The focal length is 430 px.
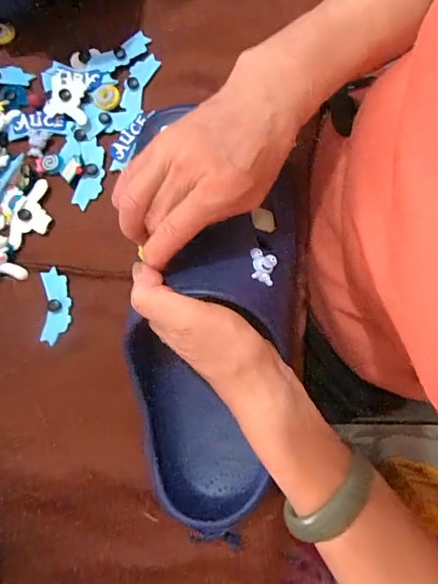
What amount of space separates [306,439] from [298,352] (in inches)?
4.11

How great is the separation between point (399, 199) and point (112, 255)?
257mm

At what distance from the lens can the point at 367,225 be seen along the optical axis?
0.27 metres

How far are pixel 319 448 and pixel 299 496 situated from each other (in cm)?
2.9

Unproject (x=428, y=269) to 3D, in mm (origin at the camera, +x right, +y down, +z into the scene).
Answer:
(108, -12, 205)

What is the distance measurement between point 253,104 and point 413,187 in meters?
0.11

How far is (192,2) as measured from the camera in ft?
1.36

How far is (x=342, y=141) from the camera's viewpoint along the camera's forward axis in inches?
13.46

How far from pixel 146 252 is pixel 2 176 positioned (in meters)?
0.21

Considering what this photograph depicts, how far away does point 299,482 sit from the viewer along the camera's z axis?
0.27 m

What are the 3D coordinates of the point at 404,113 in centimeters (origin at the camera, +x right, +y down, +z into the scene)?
(11.1, -10.7, 23.1)

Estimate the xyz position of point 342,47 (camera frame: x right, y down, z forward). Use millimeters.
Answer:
(84, -166, 265)

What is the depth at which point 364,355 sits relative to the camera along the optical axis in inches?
14.54

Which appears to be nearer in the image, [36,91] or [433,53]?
[433,53]

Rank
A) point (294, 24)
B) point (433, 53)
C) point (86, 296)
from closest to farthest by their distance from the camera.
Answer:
point (433, 53), point (294, 24), point (86, 296)

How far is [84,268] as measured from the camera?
40.5 centimetres

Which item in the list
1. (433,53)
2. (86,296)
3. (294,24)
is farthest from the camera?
(86,296)

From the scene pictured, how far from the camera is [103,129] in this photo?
410mm

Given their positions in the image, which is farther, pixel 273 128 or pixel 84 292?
pixel 84 292

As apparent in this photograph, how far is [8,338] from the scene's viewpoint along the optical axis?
1.355 feet

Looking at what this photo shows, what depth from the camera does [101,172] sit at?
407 mm

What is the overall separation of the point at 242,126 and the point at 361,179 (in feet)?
0.32
